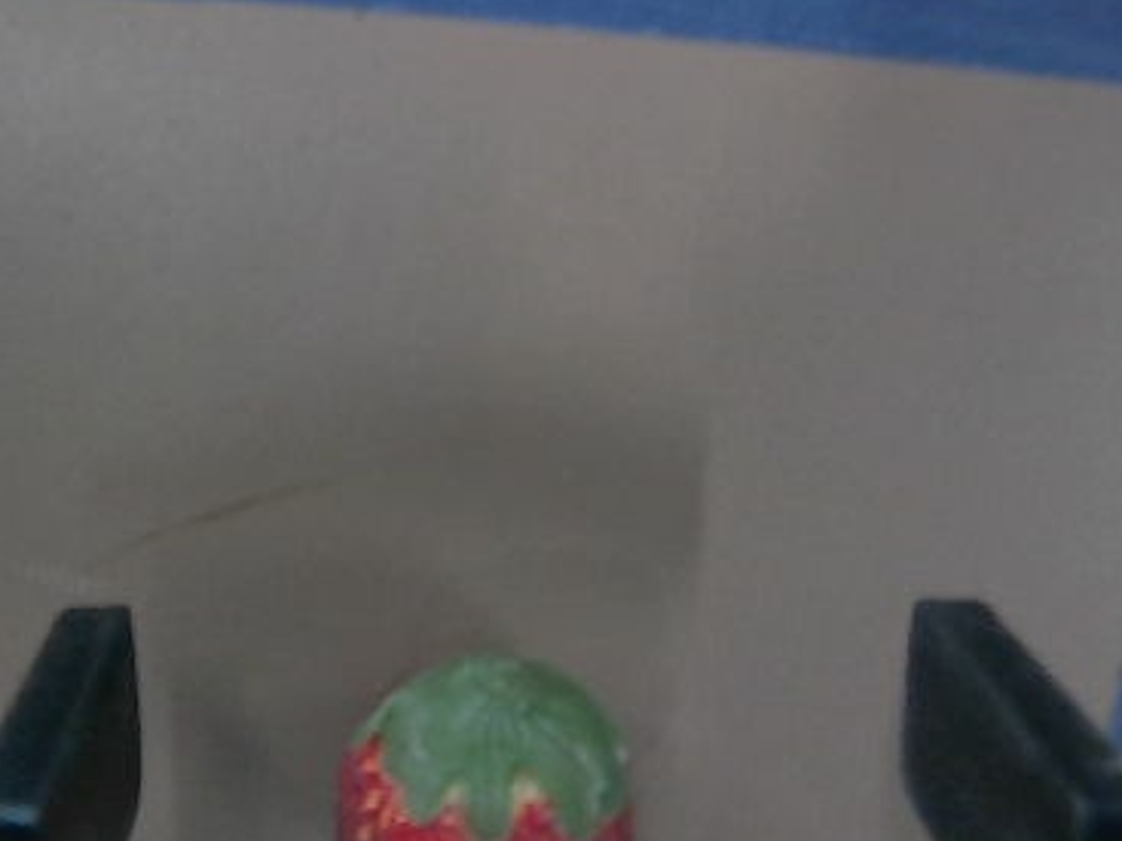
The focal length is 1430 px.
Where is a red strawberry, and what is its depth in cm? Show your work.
Location: (484, 796)
Edges: (337, 818), (628, 818)
Span in pixels = 628 − 337 = 291 px
Actual span ≈ 3.1 cm
Depth = focal length × actual span / span in pixels = 1430 × 3.1 / 291 = 15.2 cm
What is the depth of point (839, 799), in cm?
17.0
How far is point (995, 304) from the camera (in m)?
0.155
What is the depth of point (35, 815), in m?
0.110
